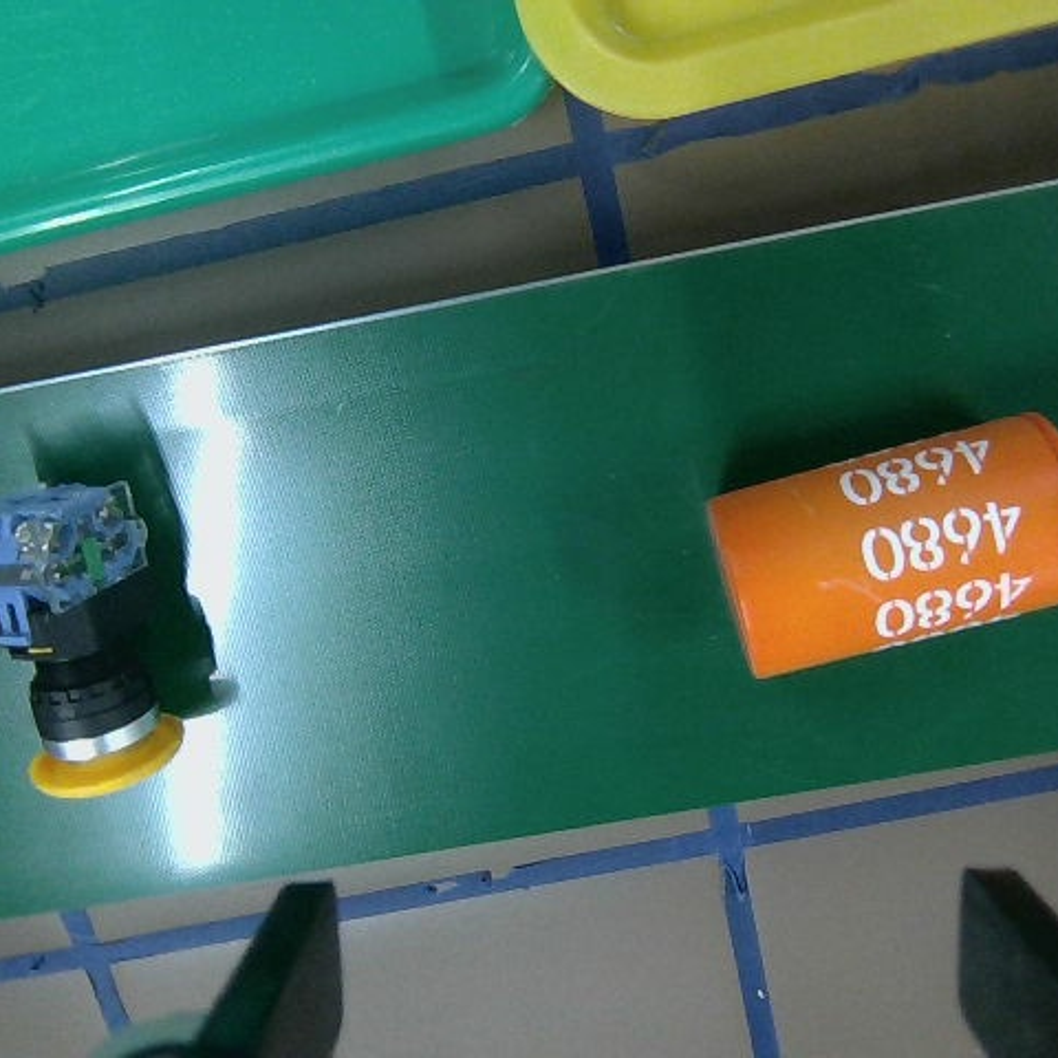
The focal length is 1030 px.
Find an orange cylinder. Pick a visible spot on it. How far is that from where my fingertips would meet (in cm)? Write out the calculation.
Where the fingertips would meet: at (642, 898), depth ≈ 16.0 cm
Orange cylinder: at (955, 530), depth ≈ 23.2 cm
Forward = object depth - fingertip depth = 23.2 - 16.0 = 7.2 cm
Right of the fingertips ≈ 7.6 cm
Down from the fingertips ≈ -5.7 cm
Straight-line distance = √(forward² + right² + down²) = √(7.2² + 7.6² + (-5.7)²) = 11.9 cm
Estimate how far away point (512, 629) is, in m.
0.275
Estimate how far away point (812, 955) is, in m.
0.387
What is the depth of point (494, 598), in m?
0.273
